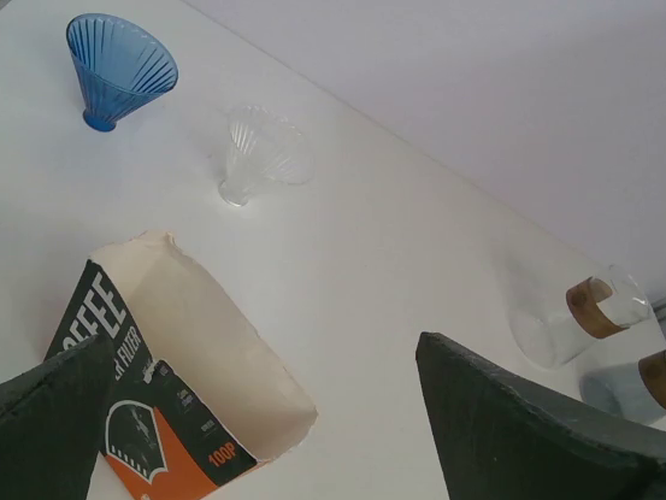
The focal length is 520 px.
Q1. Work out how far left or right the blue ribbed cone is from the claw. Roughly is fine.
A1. left by 13 cm

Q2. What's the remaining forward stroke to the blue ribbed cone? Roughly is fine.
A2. 36 cm

